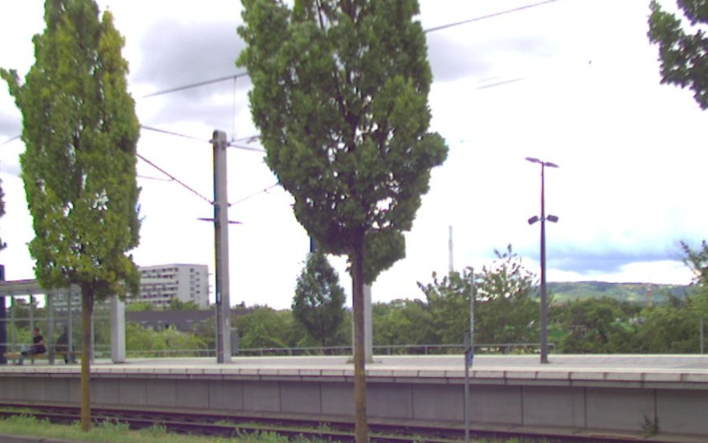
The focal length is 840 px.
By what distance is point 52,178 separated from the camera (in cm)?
1378

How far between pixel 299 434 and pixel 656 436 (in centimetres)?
596

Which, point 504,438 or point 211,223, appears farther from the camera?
point 211,223

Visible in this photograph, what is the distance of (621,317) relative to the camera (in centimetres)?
4430

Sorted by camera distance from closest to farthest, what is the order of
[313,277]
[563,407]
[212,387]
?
1. [563,407]
2. [212,387]
3. [313,277]

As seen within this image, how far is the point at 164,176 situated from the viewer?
22.2 meters

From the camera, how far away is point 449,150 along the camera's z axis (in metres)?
10.5

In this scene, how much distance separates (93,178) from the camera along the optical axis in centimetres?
1392

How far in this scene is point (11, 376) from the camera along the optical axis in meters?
24.4

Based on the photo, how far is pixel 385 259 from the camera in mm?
10325

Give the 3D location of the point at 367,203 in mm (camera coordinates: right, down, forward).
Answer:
(161, -200, 10284)

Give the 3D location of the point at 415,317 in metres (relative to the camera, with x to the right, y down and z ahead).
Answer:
(2.65, 4.11, 36.51)

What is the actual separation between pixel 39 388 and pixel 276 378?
1047 centimetres

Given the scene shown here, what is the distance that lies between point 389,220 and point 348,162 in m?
1.94

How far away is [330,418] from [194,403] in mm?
4558

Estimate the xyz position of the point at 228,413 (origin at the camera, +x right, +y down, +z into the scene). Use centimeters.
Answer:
(-284, 423, 1858)

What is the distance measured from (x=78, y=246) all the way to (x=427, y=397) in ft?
23.5

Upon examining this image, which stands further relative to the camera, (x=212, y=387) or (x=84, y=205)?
(x=212, y=387)

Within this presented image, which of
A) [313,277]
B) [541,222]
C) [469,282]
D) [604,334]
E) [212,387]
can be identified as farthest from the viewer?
[604,334]

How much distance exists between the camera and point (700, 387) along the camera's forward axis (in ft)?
42.2

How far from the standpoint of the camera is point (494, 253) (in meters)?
32.4

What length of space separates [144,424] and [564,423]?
8.51m

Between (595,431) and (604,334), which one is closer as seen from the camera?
(595,431)
